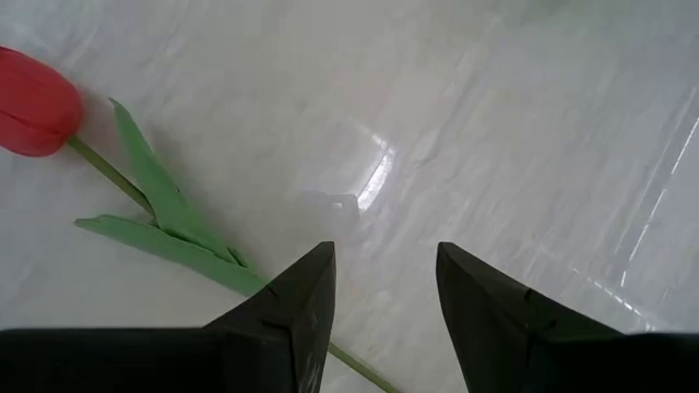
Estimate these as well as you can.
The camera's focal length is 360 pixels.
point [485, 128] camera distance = 8.2 in.
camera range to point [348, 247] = 7.5 in.
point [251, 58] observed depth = 6.8 in.
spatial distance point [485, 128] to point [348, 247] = 4.2 in.
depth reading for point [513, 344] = 2.5 in.
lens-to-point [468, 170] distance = 8.2 in.
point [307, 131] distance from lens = 7.1 in.
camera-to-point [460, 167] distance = 8.1 in.
